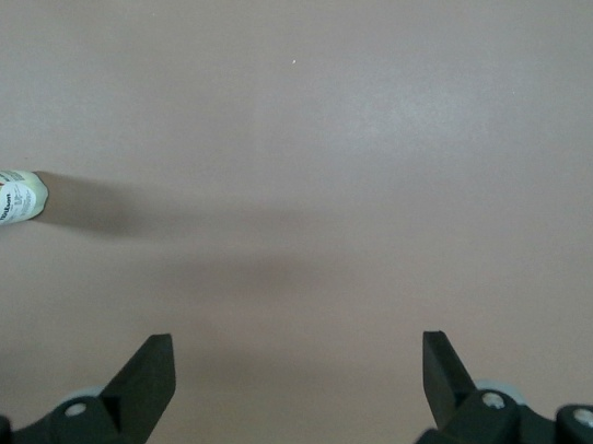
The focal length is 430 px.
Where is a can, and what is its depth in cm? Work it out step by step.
Location: (9, 197)
Opposite edges: (10, 171), (10, 222)
Size in pixels = 222 - 171 = 51 px
Actual size ≈ 6.9 cm
Distance from the camera = focal length · actual size / size in pixels = 430 · 6.9 / 51 = 58.2 cm
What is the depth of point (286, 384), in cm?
63.8
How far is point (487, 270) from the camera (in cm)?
62.0
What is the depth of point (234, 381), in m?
0.638
